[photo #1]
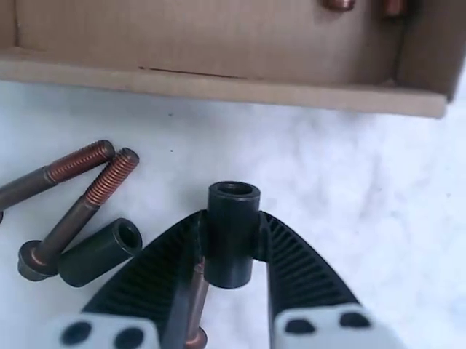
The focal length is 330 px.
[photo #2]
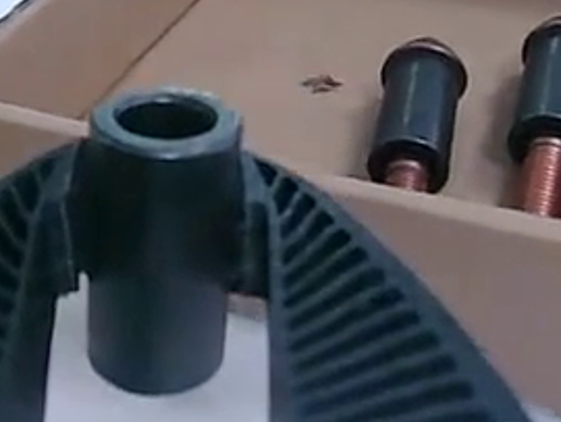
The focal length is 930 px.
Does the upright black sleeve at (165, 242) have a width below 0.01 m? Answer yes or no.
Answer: no
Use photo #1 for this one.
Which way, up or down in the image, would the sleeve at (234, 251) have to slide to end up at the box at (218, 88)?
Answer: up
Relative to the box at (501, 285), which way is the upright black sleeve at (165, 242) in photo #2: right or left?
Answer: left
